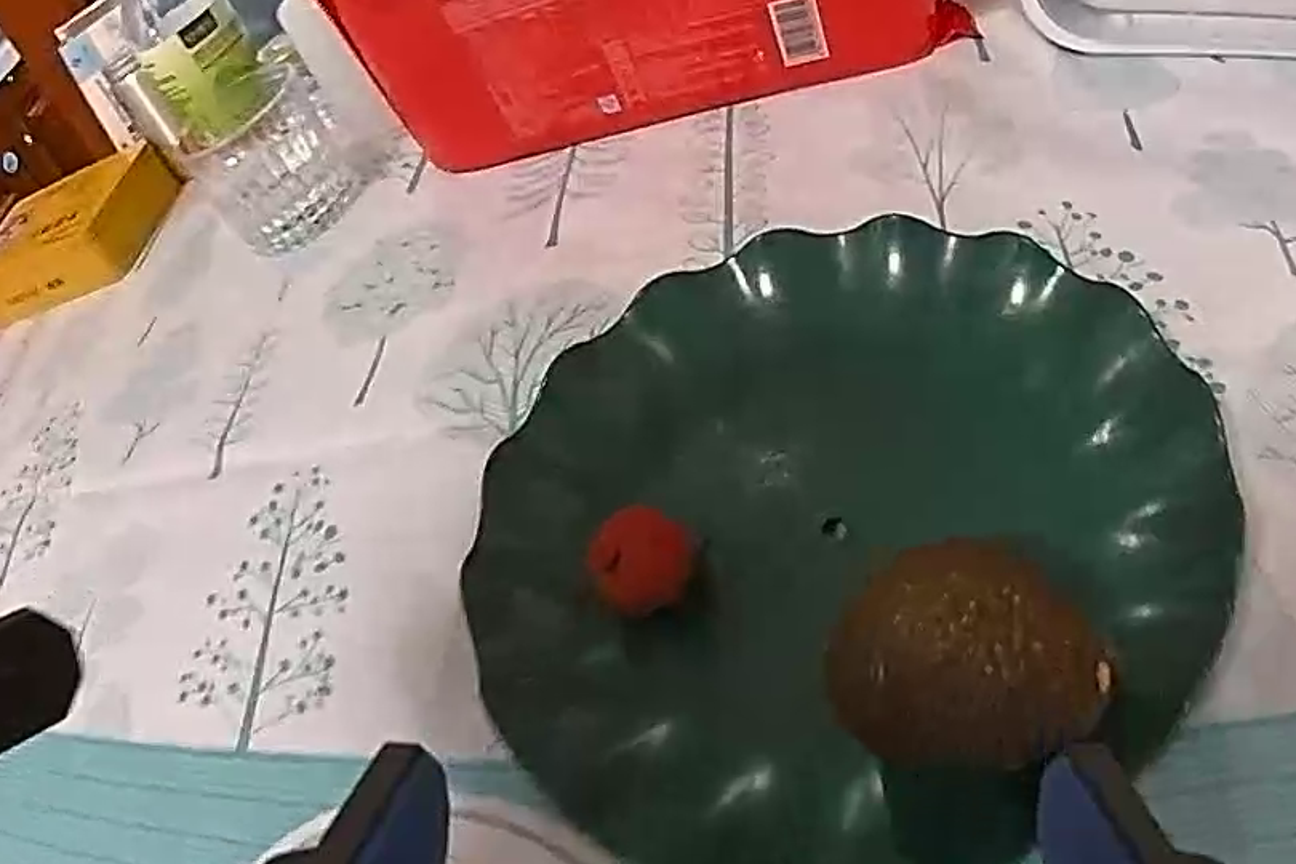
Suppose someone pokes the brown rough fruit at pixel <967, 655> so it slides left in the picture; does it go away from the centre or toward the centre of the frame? toward the centre
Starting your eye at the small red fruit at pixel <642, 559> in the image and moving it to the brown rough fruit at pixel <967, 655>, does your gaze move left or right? right
